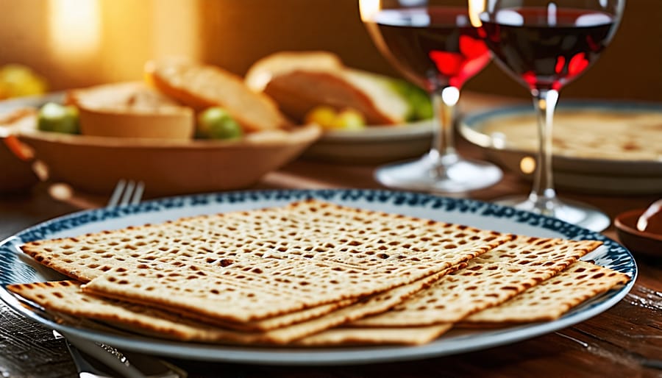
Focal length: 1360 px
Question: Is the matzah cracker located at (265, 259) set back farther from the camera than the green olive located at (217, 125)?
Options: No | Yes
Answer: No

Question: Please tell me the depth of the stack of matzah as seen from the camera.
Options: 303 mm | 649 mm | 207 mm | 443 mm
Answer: 649 mm

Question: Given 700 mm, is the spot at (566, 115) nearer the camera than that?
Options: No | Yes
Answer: No

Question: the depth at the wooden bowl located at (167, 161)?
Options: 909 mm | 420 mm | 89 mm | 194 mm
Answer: 909 mm

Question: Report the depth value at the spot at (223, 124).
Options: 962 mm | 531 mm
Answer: 962 mm

